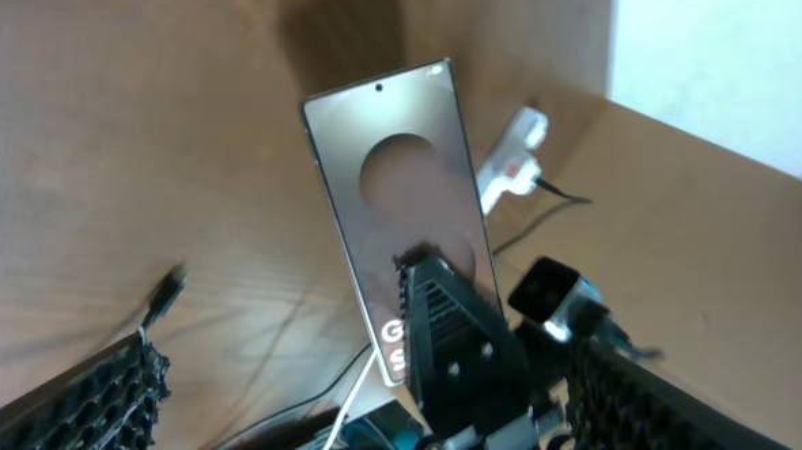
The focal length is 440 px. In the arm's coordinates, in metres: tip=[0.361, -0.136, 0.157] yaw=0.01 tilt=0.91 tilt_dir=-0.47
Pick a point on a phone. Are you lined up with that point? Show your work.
Phone: at (385, 125)
Going straight down, the gripper lands at: (50, 78)
Error right in the picture ≈ 0.098 m
Error up in the picture ≈ -0.033 m
Picture right, in the arm's axes = (cos(yaw), sin(yaw)) = (cos(0.01), sin(0.01)) = (1.000, 0.010)
Picture up, in the arm's axes = (-sin(yaw), cos(yaw)) = (-0.010, 1.000)
Move = error right × picture right + error up × picture up = 0.098 × (1.000, 0.010) + (-0.033) × (-0.010, 1.000) = (0.098, -0.032) m
New position = tip + move = (0.361, -0.136) + (0.098, -0.032) = (0.459, -0.168) m
Distance to move = √(0.098² + (-0.032)²) = 0.103 m
Lined up (within 0.02 m)? 0.103 ≥ 0.02, so no
